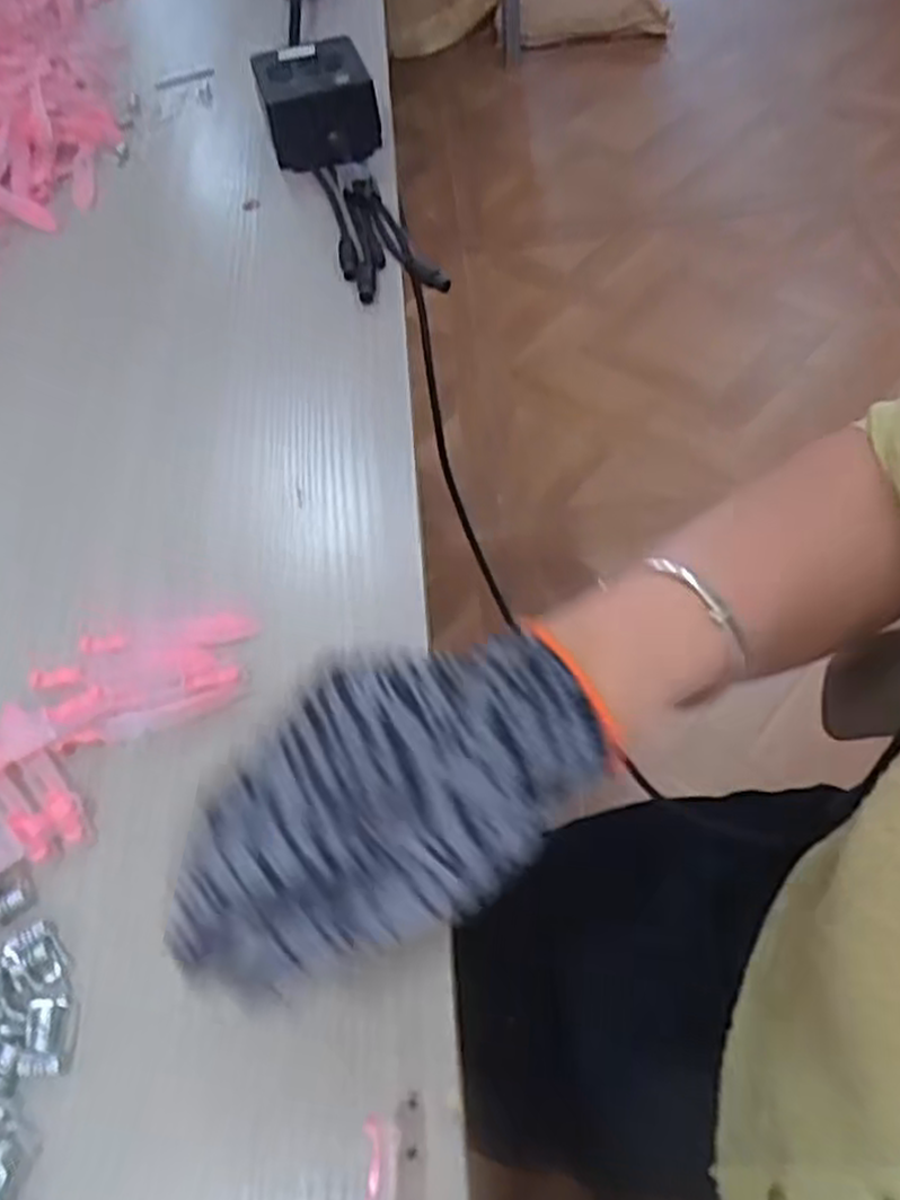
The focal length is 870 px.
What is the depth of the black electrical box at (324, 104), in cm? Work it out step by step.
Opposite edges: (305, 44), (332, 166)
Real span ≈ 8.5 cm
Apparent span = √((332 − 305)² + (166 − 44)²) = 125 px
Distance = focal length × real span / apparent span = 870 × 8.5 / 125 = 59.2 cm
